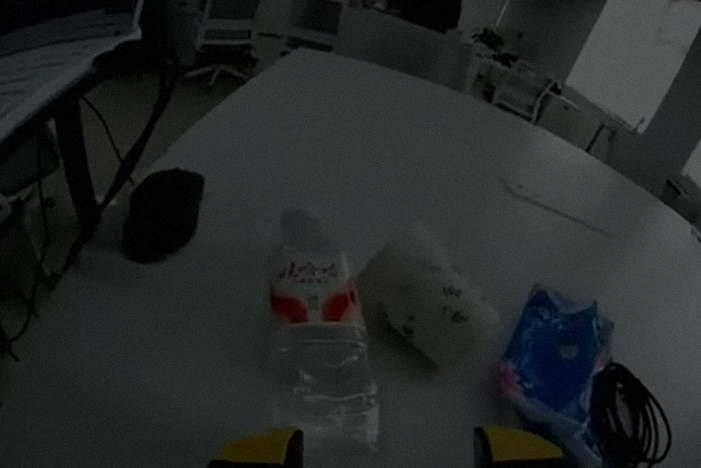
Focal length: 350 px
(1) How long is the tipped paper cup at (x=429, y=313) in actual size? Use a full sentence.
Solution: Measured end to end, the tipped paper cup at (x=429, y=313) is approximately 8.3cm.
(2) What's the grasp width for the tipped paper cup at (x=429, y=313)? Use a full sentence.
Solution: Side to side, the width of the tipped paper cup at (x=429, y=313) is about 5.4cm.
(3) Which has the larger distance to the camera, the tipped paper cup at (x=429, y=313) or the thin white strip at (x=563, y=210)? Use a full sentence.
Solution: From the camera's viewpoint, the farther of the tipped paper cup at (x=429, y=313) and the thin white strip at (x=563, y=210) is the thin white strip.
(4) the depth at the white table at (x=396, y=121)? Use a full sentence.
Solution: The depth of the white table at (x=396, y=121) is 53.9cm.
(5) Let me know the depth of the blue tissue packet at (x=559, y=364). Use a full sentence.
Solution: The blue tissue packet at (x=559, y=364) sits 23.4cm from the camera.
